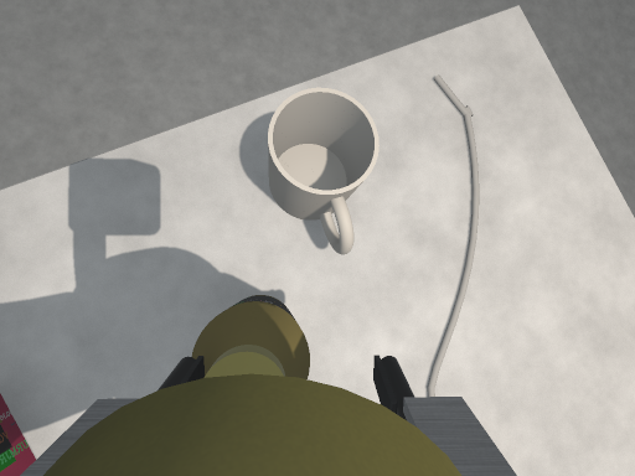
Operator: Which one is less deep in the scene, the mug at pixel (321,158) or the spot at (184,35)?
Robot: mug at pixel (321,158)
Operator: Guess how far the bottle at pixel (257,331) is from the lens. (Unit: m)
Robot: 0.140
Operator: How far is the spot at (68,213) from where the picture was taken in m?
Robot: 0.257
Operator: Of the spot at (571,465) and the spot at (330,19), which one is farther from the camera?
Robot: spot at (330,19)
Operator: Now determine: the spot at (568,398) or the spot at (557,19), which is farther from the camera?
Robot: spot at (557,19)
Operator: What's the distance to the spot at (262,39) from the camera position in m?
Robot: 1.257
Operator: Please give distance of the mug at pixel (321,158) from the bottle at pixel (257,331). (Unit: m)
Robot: 0.188
